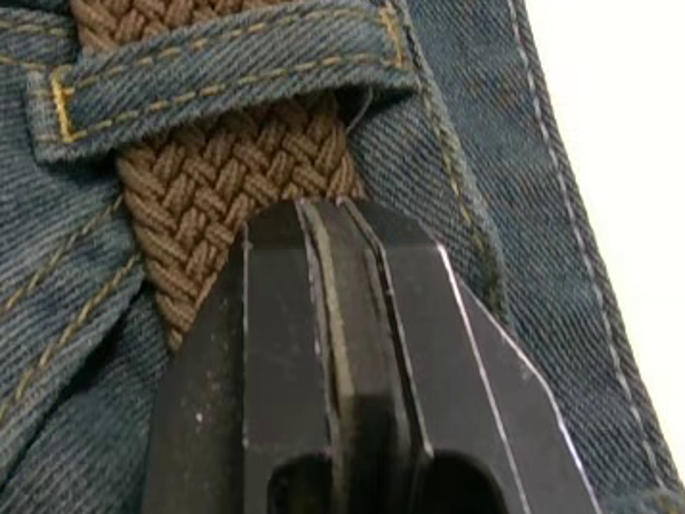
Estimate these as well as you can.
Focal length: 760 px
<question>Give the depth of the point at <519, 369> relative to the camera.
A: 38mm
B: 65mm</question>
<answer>B</answer>
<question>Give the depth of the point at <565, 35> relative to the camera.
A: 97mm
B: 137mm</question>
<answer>B</answer>
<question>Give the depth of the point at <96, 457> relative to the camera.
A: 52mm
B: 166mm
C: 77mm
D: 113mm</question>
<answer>C</answer>
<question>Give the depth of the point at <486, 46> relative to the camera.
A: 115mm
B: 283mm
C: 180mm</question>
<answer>A</answer>
